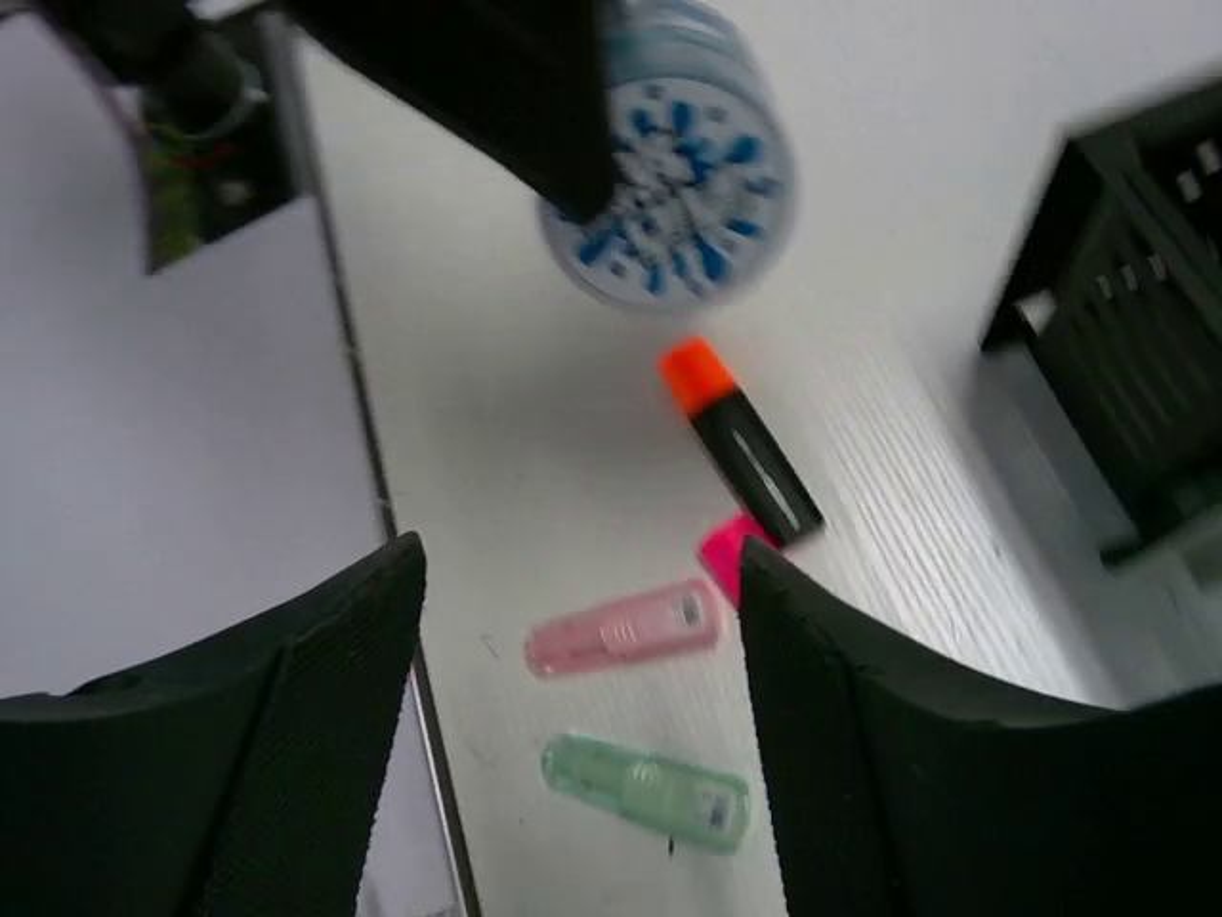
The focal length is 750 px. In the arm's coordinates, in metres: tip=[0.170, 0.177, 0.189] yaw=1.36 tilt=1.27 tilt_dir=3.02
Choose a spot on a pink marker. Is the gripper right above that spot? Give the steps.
Pink marker: pixel (663, 621)
Spot straight below the gripper: (704, 662)
Offset right in the picture ~ -0.015 m
Offset up in the picture ~ 0.015 m
Picture right, in the arm's axes = (cos(yaw), sin(yaw)) = (cos(1.36), sin(1.36)) = (0.209, 0.978)
Picture up, in the arm's axes = (-sin(yaw), cos(yaw)) = (-0.978, 0.209)
Move = offset right * picture right + offset up * picture up = -0.015 * (0.209, 0.978) + 0.015 * (-0.978, 0.209) = (-0.018, -0.012) m
Goal = tip + move = (0.170, 0.177) + (-0.018, -0.012) = (0.152, 0.165) m
Distance to move = sqrt((-0.018)**2 + (-0.012)**2) = 0.022 m
Lined up (within 0.02 m)? 0.022 >= 0.02, so no
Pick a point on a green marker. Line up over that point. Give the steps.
Green marker: pixel (690, 803)
Spot straight below the gripper: (704, 662)
Offset right in the picture ~ -0.006 m
Offset up in the picture ~ -0.053 m
Picture right, in the arm's axes = (cos(yaw), sin(yaw)) = (cos(1.36), sin(1.36)) = (0.209, 0.978)
Picture up, in the arm's axes = (-sin(yaw), cos(yaw)) = (-0.978, 0.209)
Move = offset right * picture right + offset up * picture up = -0.006 * (0.209, 0.978) + (-0.053) * (-0.978, 0.209) = (0.051, -0.017) m
Goal = tip + move = (0.170, 0.177) + (0.051, -0.017) = (0.221, 0.160) m
Distance to move = sqrt(0.051**2 + (-0.017)**2) = 0.054 m
Already lined up (within 0.02 m)? 0.054 >= 0.02, so no
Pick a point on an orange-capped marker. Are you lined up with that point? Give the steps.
Orange-capped marker: pixel (753, 467)
Spot straight below the gripper: (704, 662)
Offset right in the picture ~ 0.025 m
Offset up in the picture ~ 0.079 m
Picture right, in the arm's axes = (cos(yaw), sin(yaw)) = (cos(1.36), sin(1.36)) = (0.209, 0.978)
Picture up, in the arm's axes = (-sin(yaw), cos(yaw)) = (-0.978, 0.209)
Move = offset right * picture right + offset up * picture up = 0.025 * (0.209, 0.978) + 0.079 * (-0.978, 0.209) = (-0.072, 0.041) m
Goal = tip + move = (0.170, 0.177) + (-0.072, 0.041) = (0.098, 0.218) m
Distance to move = sqrt((-0.072)**2 + 0.041**2) = 0.083 m
Lined up (within 0.02 m)? 0.083 >= 0.02, so no
